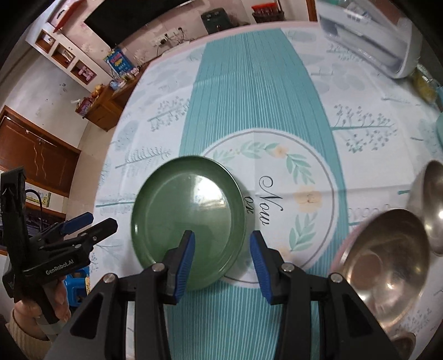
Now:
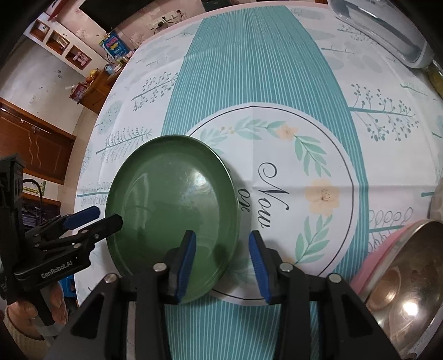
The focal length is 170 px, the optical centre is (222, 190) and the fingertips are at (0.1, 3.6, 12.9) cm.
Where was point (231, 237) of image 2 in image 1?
[239, 233]
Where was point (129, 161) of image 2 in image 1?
[154, 177]
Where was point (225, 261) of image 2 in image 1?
[235, 253]
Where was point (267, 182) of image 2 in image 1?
[266, 191]
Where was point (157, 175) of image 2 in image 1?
[178, 189]
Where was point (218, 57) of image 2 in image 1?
[224, 85]
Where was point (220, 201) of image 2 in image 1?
[231, 206]
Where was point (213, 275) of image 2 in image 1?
[224, 266]
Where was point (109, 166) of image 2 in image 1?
[131, 180]
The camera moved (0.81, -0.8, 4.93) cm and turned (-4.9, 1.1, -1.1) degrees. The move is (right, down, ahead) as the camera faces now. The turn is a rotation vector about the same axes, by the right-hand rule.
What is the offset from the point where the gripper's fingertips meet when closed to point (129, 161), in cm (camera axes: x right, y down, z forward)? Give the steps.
In image 1: (154, 177)
Lens distortion: too large to triangulate
Depth ~ 18.1 cm
Right of the camera ~ -11.2 cm
Down from the camera ~ -3.5 cm
Offset = (right, down, depth) - fingertips = (-11.2, -3.5, 18.1) - (0.1, 3.6, 12.9) = (-11.3, -7.1, 5.2) cm
Would closing now pinch that exact spot? no
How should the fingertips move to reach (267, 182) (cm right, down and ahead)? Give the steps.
In image 1: (266, 191)
Lens distortion: small
Corrected for the turn = (266, 191) rotated by (4.9, -1.1, 1.1) degrees = (263, 177)
Parallax in y = 177 - 182 = -5 px, too small to triangulate
Depth ~ 14.7 cm
Right of the camera = (x - centre x) * depth / focal length = (267 - 222) * 14.7 / 170 = 3.9 cm
Down from the camera = (y - centre y) * depth / focal length = (182 - 190) * 14.7 / 170 = -0.7 cm
Offset = (right, down, depth) - fingertips = (3.9, -0.7, 14.7) - (0.1, 3.6, 12.9) = (3.8, -4.3, 1.8) cm
Would closing now pinch that exact spot? no
